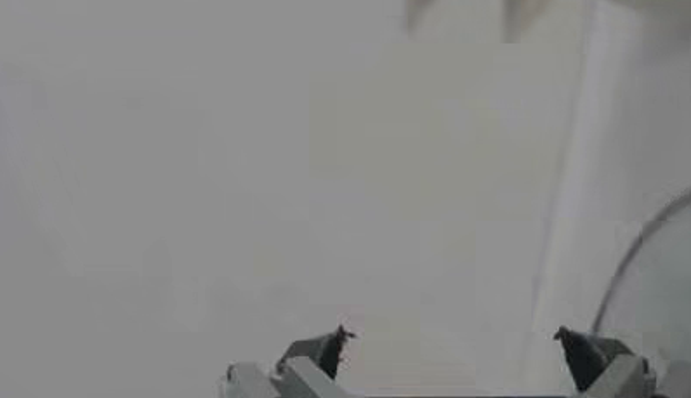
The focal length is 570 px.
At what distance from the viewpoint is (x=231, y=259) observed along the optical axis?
589 mm

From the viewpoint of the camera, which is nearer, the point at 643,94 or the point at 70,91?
the point at 643,94

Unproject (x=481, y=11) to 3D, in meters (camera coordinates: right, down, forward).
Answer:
(0.143, -0.195, 0.589)

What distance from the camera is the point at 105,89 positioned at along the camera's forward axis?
23.49 inches

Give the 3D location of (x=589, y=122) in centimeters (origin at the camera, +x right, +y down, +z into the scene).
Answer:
(23.2, -7.3, 52.2)

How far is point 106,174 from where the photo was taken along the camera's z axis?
0.592 metres

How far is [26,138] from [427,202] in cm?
39.4

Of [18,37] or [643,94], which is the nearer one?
[643,94]

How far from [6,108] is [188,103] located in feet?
0.555

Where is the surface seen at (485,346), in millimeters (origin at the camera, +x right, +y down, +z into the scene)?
(147, 154, 582)

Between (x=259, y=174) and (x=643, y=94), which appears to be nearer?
(x=643, y=94)

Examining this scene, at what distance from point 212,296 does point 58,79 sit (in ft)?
0.846

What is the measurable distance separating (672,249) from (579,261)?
16.4cm

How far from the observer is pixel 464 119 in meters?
0.591

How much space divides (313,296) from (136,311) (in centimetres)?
17.2

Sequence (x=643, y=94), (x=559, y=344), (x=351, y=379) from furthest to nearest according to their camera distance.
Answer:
(x=351, y=379)
(x=559, y=344)
(x=643, y=94)

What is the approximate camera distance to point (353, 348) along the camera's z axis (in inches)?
23.03

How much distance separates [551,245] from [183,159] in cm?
38.1

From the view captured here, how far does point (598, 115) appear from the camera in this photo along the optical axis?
0.499 m

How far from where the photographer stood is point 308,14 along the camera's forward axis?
0.600m

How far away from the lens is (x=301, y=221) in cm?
59.0

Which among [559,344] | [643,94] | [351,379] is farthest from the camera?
[351,379]

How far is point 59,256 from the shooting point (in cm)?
58.9
